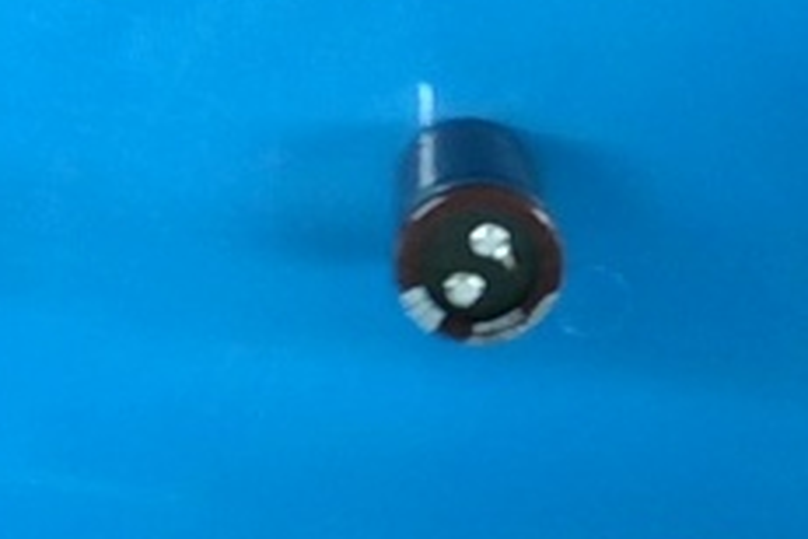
the capacitor located at (x=477, y=239) physical width = 2.7 centimeters
the capacitor located at (x=477, y=239) camera range = 23.6 centimeters
